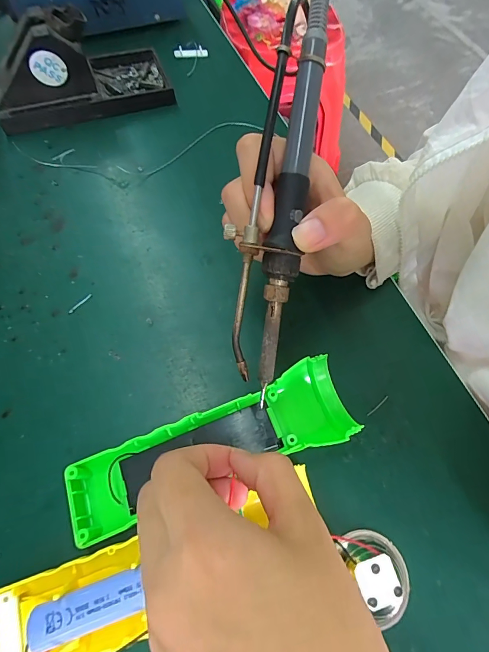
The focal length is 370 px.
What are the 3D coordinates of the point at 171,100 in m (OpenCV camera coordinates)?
(-0.072, -0.228, 0.363)

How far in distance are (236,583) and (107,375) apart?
0.168 meters

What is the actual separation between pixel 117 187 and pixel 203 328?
0.513 ft

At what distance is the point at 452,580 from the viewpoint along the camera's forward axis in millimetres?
198

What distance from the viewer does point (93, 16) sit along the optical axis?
393 millimetres

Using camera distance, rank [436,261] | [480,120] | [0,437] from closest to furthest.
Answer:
[480,120], [0,437], [436,261]

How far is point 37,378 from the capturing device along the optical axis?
251mm

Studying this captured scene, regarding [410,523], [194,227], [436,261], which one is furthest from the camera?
[194,227]

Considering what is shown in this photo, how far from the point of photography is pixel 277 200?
18.2cm

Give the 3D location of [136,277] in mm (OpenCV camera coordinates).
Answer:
(-81, -38, 283)

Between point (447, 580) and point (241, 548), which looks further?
point (447, 580)

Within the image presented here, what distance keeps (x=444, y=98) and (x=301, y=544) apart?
191.4 centimetres

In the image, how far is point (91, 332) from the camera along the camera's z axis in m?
0.263

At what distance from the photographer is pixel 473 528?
20.8 centimetres

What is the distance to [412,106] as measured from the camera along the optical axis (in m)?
1.475

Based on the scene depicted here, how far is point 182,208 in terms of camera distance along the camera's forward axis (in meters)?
0.316

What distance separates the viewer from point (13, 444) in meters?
0.233

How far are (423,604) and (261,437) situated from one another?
0.394 ft

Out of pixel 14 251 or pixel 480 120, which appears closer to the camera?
pixel 480 120

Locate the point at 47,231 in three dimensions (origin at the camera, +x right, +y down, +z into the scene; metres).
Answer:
(-0.156, -0.077, 0.300)

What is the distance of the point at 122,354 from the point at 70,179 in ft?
0.579

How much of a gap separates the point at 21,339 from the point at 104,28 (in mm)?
371

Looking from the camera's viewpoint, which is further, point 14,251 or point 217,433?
point 14,251
